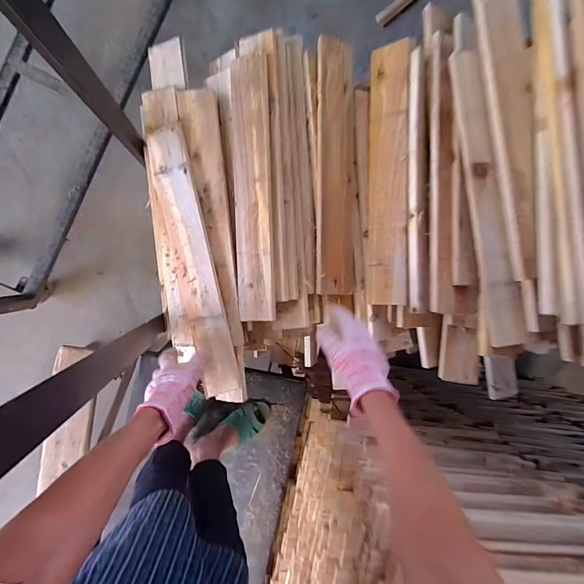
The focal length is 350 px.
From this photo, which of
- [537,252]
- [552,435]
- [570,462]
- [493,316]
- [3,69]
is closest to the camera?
[537,252]

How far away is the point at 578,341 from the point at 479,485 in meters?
0.34

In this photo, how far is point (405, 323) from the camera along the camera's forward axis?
67.7 cm

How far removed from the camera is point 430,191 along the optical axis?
2.145ft

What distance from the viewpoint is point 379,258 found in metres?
0.68

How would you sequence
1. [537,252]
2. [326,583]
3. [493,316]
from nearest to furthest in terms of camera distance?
[537,252] → [493,316] → [326,583]

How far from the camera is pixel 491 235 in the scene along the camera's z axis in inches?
22.79

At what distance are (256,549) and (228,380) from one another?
2.315 feet

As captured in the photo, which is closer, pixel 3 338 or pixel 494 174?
pixel 494 174

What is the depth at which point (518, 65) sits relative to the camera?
561 mm

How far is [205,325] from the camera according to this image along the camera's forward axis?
2.159 ft

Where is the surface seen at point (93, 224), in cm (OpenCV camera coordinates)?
(-85.9, -29.1, 153.0)

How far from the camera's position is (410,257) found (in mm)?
647

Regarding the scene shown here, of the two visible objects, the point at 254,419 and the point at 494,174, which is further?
the point at 254,419

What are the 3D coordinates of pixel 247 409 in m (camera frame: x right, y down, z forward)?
(-0.126, 0.334, 1.010)

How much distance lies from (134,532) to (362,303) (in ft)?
1.75

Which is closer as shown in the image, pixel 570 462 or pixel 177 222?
pixel 177 222

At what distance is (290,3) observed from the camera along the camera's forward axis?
1625 millimetres

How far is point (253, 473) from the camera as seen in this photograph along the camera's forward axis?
41.32 inches

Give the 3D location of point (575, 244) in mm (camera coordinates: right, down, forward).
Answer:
(409, -68, 511)

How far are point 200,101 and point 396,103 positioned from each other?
0.37 metres

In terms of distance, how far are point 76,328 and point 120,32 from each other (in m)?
1.30

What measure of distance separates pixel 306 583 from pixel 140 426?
2.414 feet
